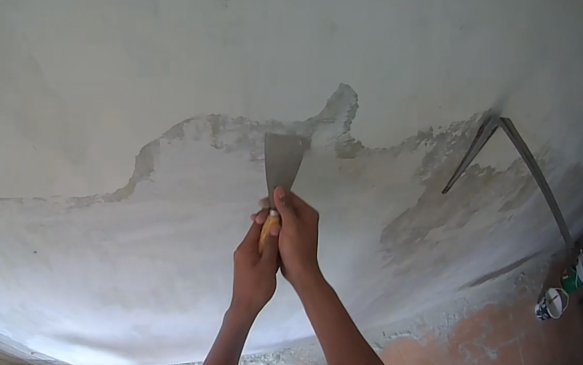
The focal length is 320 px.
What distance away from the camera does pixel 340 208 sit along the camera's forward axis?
0.621m

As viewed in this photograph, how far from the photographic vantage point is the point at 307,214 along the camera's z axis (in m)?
0.417

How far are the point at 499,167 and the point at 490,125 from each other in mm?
238

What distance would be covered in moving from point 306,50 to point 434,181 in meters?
0.433

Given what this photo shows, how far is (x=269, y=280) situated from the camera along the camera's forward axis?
15.41 inches

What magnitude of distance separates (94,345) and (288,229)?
1.143 m

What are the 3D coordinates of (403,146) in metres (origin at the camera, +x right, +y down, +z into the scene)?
(0.192, -0.064, 0.514)

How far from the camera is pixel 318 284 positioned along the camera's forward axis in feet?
1.285

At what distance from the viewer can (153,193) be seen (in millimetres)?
440

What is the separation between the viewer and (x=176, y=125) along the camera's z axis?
36.3 cm

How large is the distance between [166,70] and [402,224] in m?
0.644

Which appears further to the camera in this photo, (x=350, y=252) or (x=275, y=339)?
(x=275, y=339)

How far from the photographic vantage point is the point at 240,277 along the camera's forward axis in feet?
1.302

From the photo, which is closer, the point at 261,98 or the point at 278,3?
the point at 278,3

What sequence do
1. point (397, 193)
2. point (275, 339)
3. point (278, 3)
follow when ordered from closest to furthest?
point (278, 3) → point (397, 193) → point (275, 339)

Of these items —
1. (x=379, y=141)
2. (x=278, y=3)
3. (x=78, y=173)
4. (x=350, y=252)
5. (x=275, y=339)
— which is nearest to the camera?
(x=278, y=3)

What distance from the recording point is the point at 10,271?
481 mm

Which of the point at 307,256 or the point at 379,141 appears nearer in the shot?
the point at 307,256

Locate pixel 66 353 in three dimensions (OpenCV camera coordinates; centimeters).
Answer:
(-104.9, 81.2, 105.8)

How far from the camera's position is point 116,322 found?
819 mm

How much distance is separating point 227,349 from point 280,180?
0.766 feet

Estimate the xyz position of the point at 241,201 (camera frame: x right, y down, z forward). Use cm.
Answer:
(-8.1, 3.0, 51.0)

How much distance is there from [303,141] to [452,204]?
0.519 meters
